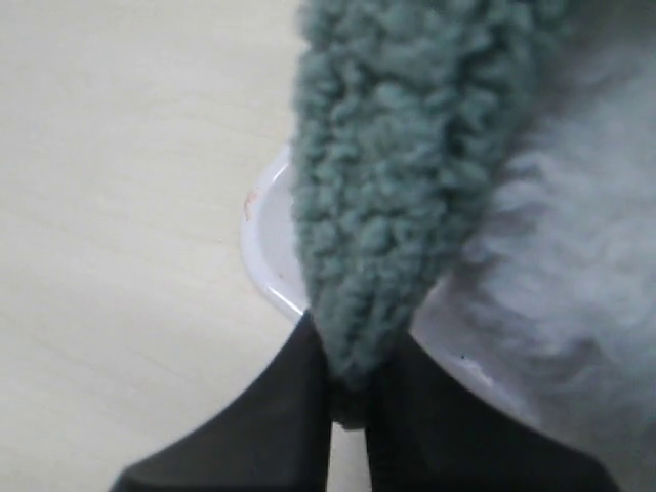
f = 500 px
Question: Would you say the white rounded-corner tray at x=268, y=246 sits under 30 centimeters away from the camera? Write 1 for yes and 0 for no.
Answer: 1

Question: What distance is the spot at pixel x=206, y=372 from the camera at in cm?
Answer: 16.2 centimeters

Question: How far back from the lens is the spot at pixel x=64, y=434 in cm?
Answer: 16.7 centimeters

